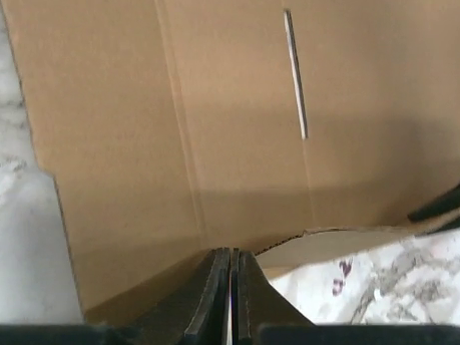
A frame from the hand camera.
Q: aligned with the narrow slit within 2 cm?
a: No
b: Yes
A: a
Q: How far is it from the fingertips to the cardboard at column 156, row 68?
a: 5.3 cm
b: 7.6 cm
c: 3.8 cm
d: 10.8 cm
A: b
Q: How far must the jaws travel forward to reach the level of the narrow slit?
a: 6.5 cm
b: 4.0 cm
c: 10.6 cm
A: c
